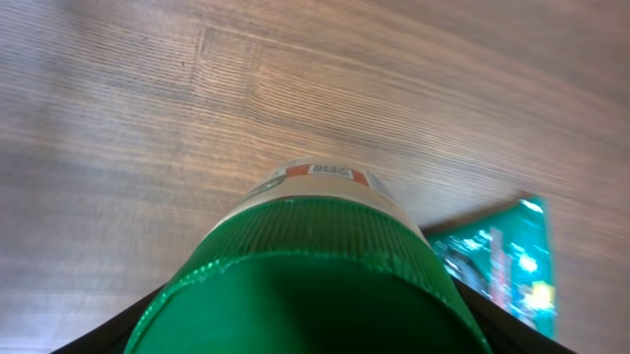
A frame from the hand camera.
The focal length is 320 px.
Q: 10 cm — is pixel (283,84) closer than that to the camera? (yes/no)
A: no
Q: Judging by depth only, is pixel (482,84) nearer to the viewer than pixel (609,308)? (yes/no)
A: yes
Q: Guess how far pixel (455,217) is from the lens.
A: 26.8 cm
Q: how far is pixel (20,260) from pixel (283,84) in real life
A: 19.8 cm
Q: Checking: how far is pixel (271,154) from my camera right now?
A: 22.4 cm
Q: If you measured straight from pixel (609,308) to pixel (455,217) with a ruler, what would you get?
A: 22.6 cm
Q: In this picture, how far from the camera is pixel (252,187)?
A: 22.3 cm
Q: Give the depth of pixel (20,260) relative to the camera.
A: 19.4 cm
